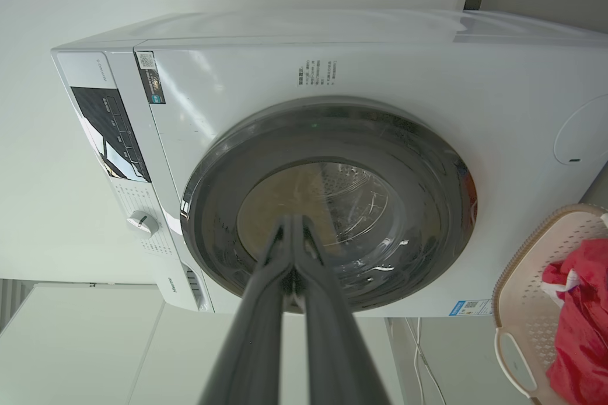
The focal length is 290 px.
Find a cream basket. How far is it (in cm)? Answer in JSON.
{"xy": [526, 311], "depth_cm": 52.0}
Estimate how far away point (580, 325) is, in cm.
38.7
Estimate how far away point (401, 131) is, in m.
0.357
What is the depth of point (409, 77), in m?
0.358
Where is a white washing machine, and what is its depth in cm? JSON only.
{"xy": [412, 124], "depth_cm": 34.8}
